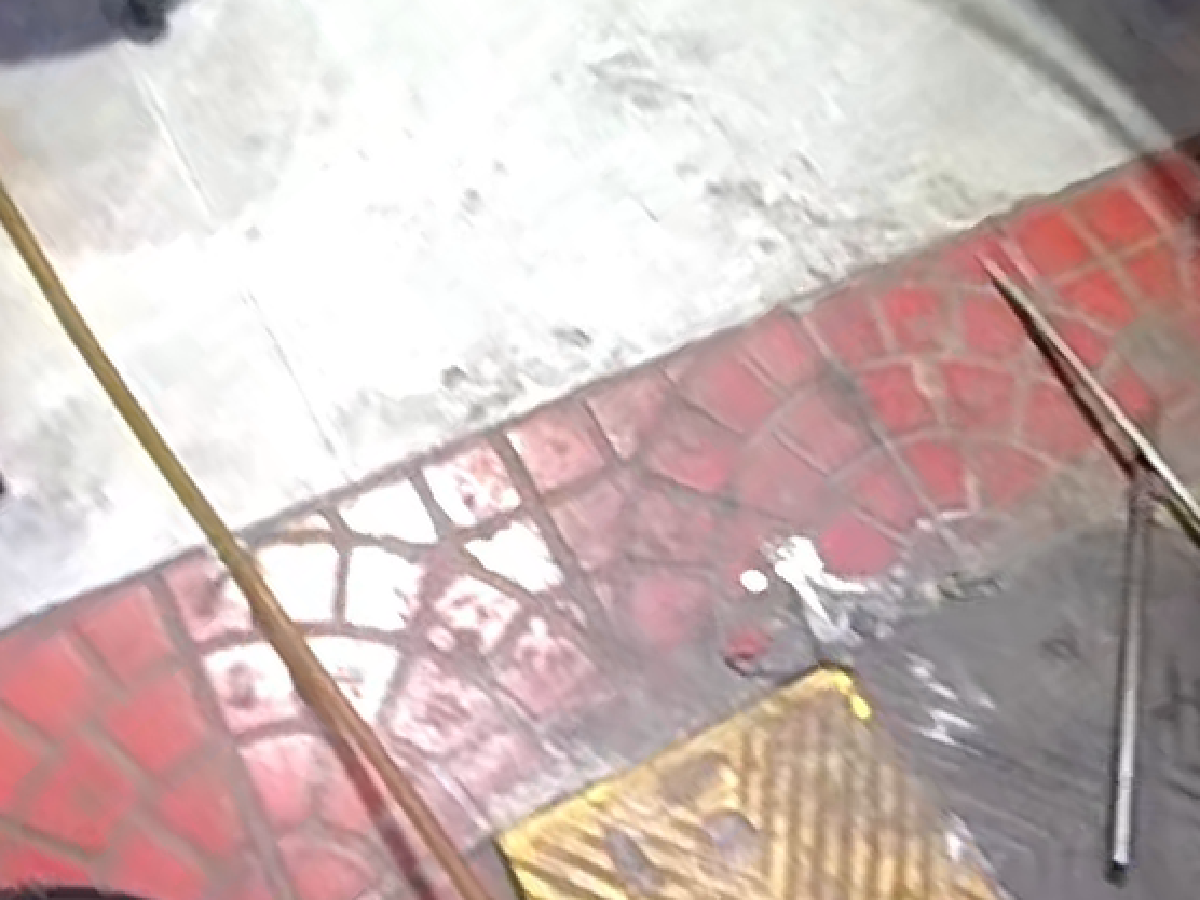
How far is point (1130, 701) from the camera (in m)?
0.838
